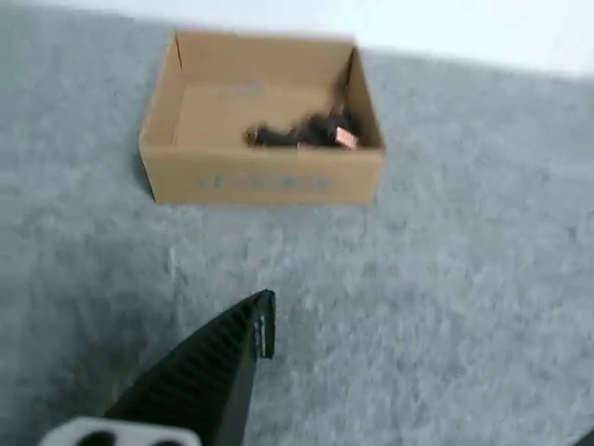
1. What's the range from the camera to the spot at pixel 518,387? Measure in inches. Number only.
9
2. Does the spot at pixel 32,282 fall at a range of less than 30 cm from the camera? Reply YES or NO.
YES
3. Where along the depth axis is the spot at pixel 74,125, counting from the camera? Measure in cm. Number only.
33
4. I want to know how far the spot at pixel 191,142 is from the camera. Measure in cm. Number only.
32
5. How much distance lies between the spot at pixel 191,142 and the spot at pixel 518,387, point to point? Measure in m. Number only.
0.27
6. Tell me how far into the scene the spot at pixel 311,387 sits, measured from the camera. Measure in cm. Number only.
21
